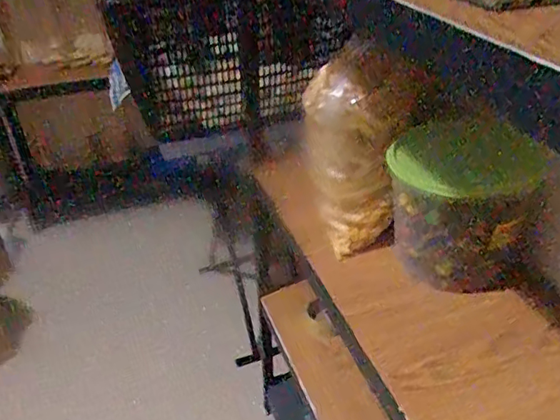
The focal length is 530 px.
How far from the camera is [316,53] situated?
76.3 centimetres

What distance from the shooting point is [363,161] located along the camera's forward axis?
824mm

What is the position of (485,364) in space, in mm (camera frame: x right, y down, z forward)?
(268, 202, 693)

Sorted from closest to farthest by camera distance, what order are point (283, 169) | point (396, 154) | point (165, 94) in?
1. point (165, 94)
2. point (396, 154)
3. point (283, 169)

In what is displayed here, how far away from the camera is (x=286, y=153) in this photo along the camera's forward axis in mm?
872

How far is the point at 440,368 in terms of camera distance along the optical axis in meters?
0.69

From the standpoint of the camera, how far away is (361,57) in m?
0.73

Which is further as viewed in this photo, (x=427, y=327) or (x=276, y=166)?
(x=276, y=166)

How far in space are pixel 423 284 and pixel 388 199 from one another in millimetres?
145

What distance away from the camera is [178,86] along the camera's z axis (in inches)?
20.59

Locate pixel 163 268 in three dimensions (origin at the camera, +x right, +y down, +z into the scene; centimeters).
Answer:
(-20.1, 10.0, 91.4)

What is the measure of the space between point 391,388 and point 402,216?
256mm

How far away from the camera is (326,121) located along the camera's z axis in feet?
2.66

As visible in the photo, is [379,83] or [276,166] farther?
[276,166]

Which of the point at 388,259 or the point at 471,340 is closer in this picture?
the point at 471,340

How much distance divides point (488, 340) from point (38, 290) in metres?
0.67

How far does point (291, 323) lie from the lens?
1.06 m

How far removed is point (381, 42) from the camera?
0.71m

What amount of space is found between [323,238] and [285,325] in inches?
10.41

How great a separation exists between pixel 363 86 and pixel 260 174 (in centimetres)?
24.3

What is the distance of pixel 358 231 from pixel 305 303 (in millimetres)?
250

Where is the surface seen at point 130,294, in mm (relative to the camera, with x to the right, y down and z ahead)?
(-257, 146, 912)

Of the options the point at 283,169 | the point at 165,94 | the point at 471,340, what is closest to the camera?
the point at 165,94
